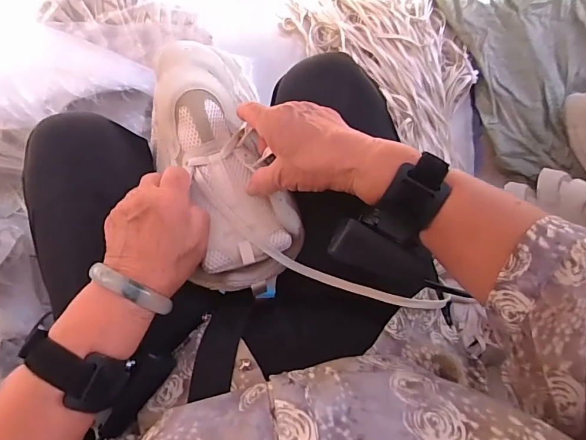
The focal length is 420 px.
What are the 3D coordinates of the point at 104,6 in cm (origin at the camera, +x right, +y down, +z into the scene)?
(-33.0, -37.3, 71.2)

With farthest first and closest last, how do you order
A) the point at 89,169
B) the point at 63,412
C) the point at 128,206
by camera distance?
the point at 89,169 > the point at 128,206 > the point at 63,412

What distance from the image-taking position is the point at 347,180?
30.1 cm

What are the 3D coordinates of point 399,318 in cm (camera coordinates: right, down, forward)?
(9.1, 8.4, 36.1)

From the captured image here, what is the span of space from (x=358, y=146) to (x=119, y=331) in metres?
0.21

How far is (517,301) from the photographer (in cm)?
26.2

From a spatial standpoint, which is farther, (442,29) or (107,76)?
(442,29)

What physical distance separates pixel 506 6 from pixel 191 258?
98.5cm

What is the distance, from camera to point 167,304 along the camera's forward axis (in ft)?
1.02

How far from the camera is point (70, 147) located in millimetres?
355

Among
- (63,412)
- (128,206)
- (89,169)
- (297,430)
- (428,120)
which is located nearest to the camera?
(297,430)

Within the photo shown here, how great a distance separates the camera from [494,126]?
3.021ft

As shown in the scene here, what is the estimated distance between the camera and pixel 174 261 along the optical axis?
308 millimetres

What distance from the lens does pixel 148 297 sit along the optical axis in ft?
0.97

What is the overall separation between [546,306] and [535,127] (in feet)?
2.73

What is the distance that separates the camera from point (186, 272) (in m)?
0.32

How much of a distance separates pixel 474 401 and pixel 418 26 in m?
0.84

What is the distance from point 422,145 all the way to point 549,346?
64.4 cm

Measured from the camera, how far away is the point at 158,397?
313 mm

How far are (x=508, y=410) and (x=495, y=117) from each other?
808 millimetres

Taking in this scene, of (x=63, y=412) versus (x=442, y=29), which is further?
(x=442, y=29)

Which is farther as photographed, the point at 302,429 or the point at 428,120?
the point at 428,120

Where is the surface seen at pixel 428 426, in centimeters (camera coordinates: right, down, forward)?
(7.2, 11.1, 22.7)
